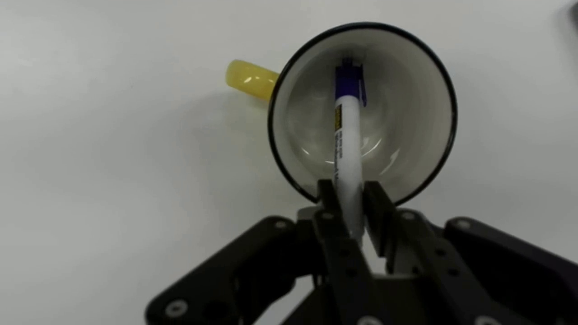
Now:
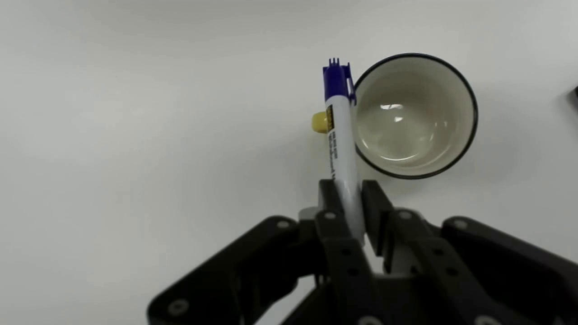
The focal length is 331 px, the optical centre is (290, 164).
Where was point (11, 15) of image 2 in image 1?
out of view
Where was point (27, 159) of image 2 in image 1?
out of view
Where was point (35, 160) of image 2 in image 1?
out of view
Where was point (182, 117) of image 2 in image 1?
[32, 39]
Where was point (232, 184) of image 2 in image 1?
[128, 142]
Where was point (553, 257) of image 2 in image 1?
on the gripper
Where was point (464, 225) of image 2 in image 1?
on the gripper
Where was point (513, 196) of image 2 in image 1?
[496, 142]
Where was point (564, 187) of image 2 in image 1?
[552, 129]
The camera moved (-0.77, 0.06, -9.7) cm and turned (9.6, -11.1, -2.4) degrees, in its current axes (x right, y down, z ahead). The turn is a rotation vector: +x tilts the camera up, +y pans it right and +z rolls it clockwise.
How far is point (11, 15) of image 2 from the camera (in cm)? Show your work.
Match in image 1: out of view, so can't triangulate
Depth by eye ~ 41.5 cm
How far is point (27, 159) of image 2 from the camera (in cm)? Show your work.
Match in image 1: out of view, so can't triangulate
Depth by eye ~ 41.5 cm
